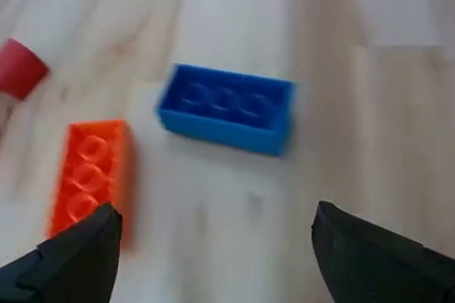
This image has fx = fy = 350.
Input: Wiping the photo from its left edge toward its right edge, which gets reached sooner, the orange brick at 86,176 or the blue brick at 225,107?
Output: the orange brick
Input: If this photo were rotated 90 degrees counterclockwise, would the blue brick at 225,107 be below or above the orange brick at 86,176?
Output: above
